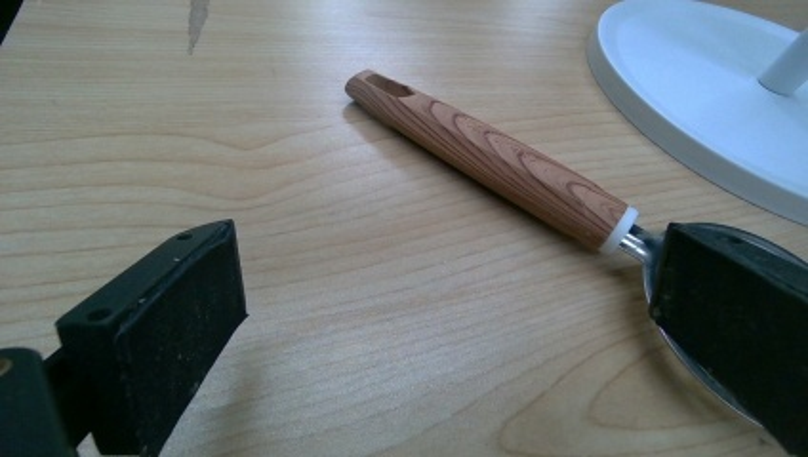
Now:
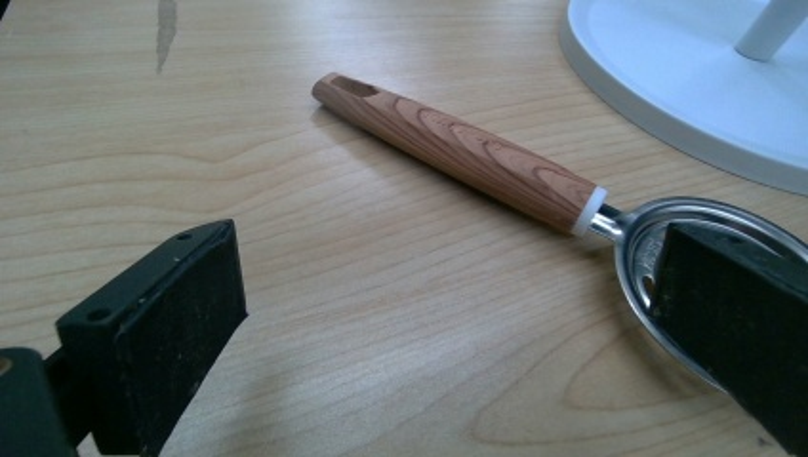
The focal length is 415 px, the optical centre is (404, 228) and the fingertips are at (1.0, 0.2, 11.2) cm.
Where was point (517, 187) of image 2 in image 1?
[549, 200]
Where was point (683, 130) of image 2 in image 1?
[707, 157]
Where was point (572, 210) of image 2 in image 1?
[604, 227]
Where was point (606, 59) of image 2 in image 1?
[635, 81]
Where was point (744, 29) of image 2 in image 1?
[768, 63]
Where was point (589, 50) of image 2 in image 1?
[618, 70]
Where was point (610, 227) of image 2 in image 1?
[637, 247]
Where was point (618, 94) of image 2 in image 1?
[646, 116]
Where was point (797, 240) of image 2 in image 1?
out of view
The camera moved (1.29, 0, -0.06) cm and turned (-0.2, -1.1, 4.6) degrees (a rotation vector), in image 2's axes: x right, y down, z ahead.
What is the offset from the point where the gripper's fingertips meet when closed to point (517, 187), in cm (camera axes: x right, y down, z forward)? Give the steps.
Same point in image 1: (549, 200)
Lens distortion: small
Corrected for the turn = (549, 200) rotated by (0.2, 1.1, -4.6) degrees = (555, 186)
Parallax in x = 555 − 517 = 38 px
Pixels from centre = 555 − 404 = 151 px
Depth = (focal length × move right − pixels from centre × move ahead) ÷ parallax = (415 × 1.29 − 151 × (-0.06)) ÷ 38 = (535.35 − (-9.06)) ÷ 38 = 544.41 ÷ 38 = 14.3 cm
Right of the camera = (x − centre x) × depth ÷ focal length = (517 − 404) × 14.3 ÷ 415 = 3.9 cm
Down from the camera = (y − centre y) × depth ÷ focal length = (187 − 228) × 14.3 ÷ 415 = -1.4 cm
Offset = (right, down, depth) − fingertips = (3.9, -1.4, 14.3) − (1.0, 0.2, 11.2) = (2.9, -1.6, 3.1) cm
Is that point where the fingertips would close? no
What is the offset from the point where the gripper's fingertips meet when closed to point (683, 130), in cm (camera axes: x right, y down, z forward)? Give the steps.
Same point in image 1: (707, 157)
Lens distortion: small
Corrected for the turn = (707, 157) rotated by (0.2, 1.1, -4.6) degrees = (713, 130)
Parallax in x = 713 − 683 = 30 px
Pixels from centre = 713 − 404 = 309 px
Depth = (focal length × move right − pixels from centre × move ahead) ÷ parallax = (415 × 1.29 − 309 × (-0.06)) ÷ 30 = (535.35 − (-18.54)) ÷ 30 = 553.89 ÷ 30 = 18.5 cm
Right of the camera ≈ 12.6 cm
Down from the camera ≈ -4.4 cm
Offset = (right, down, depth) − fingertips = (12.6, -4.4, 18.5) − (1.0, 0.2, 11.2) = (11.6, -4.6, 7.3) cm
Is that point where the fingertips would close? no
